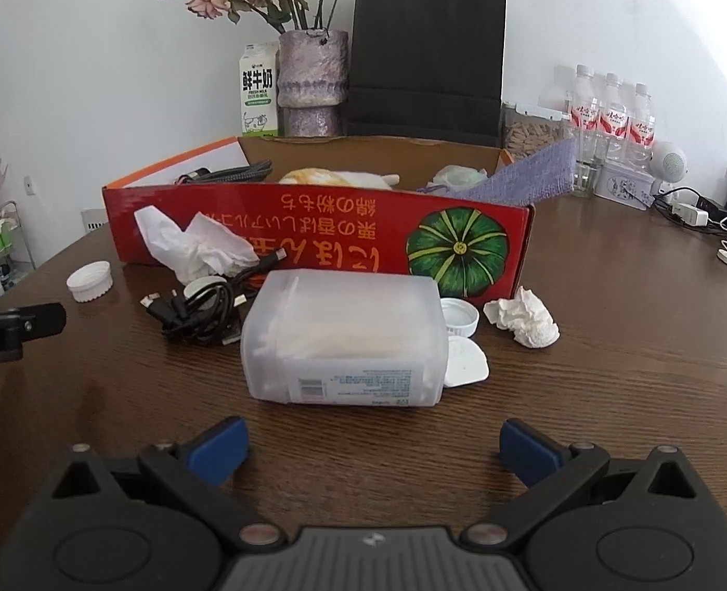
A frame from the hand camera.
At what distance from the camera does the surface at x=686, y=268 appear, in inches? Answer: The camera is 12.8 inches from the surface at x=686, y=268.
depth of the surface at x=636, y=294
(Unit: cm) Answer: Close to 26.8 centimeters.
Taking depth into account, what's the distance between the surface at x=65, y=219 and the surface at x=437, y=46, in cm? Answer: I'd say 134.1 centimeters.
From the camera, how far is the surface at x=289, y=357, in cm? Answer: Roughly 15.0 centimeters.
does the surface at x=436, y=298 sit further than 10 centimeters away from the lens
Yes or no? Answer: yes
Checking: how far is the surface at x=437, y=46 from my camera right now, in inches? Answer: Looks like 20.7 inches.
